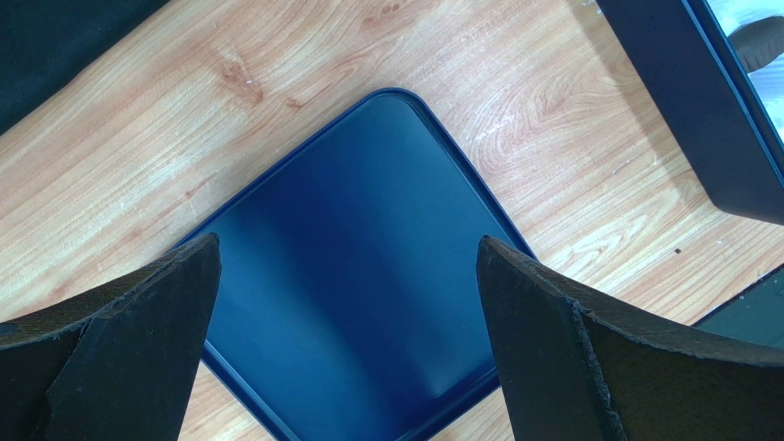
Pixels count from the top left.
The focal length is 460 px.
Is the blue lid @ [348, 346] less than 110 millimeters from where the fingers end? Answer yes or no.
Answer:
No
